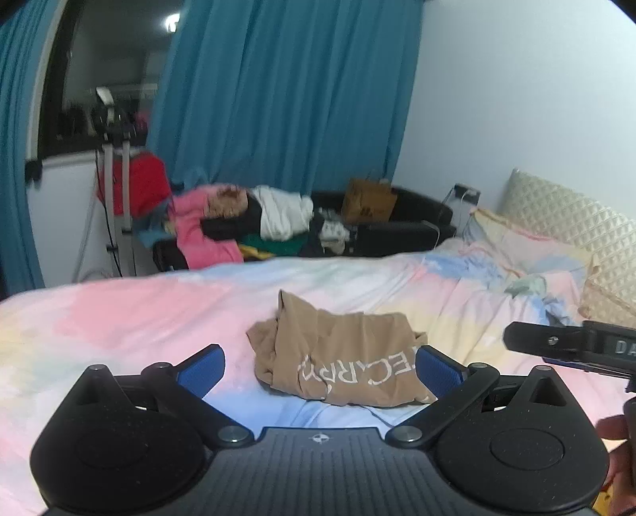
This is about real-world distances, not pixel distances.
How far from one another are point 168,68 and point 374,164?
1.401 metres

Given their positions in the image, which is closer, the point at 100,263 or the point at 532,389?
the point at 532,389

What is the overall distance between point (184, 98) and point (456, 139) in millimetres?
1500

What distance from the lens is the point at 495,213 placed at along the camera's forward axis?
4.372 feet

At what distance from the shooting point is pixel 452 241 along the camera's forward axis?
1.180m

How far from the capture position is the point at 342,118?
63.36 inches

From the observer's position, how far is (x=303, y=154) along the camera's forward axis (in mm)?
1630

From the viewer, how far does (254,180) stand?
157.4 cm

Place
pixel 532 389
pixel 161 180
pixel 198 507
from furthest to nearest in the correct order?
pixel 161 180, pixel 532 389, pixel 198 507

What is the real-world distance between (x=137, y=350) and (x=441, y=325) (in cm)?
57.2

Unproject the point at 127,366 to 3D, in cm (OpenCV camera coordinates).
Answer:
(-27.0, 12.7, 33.9)

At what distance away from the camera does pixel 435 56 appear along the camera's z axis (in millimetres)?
1445

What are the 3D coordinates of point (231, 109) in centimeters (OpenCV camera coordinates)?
(-45.4, -85.3, 130.9)

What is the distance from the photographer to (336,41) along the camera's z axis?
132.8 cm

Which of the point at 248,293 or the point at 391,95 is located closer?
the point at 248,293

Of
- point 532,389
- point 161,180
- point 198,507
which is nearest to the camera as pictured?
point 198,507

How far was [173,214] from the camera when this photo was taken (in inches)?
47.42

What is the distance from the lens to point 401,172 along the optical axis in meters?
1.909

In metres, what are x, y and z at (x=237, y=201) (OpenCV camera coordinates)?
(-0.350, -0.313, 1.199)

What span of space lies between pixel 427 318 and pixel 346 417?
33.0cm

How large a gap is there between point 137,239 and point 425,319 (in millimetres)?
1257

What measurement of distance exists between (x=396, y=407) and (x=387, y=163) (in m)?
1.835

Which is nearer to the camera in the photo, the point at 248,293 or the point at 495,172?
the point at 248,293
